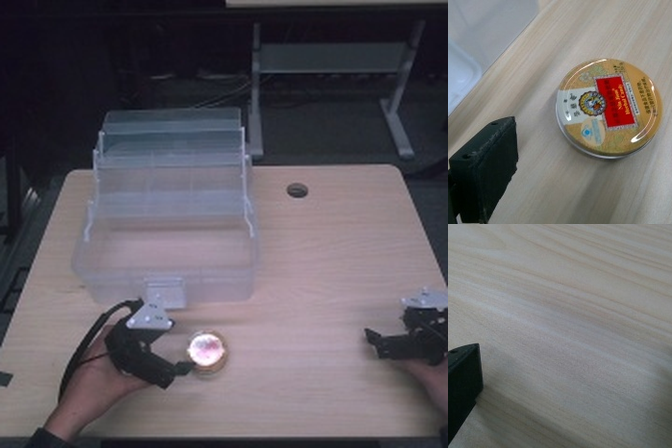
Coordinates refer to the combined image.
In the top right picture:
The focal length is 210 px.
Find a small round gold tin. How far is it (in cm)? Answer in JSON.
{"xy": [609, 106], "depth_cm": 13.6}
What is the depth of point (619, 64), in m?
0.150
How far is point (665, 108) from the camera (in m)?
0.166
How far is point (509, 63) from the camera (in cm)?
17.6
